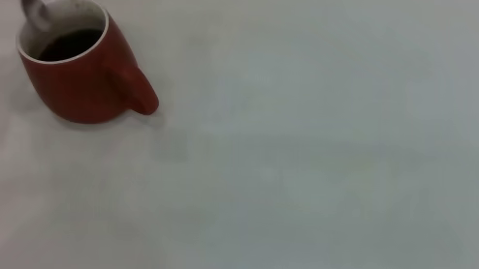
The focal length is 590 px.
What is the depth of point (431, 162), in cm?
55.3
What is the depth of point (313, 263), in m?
0.506
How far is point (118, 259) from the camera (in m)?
0.510
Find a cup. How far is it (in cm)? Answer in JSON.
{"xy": [82, 72], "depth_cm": 51.4}
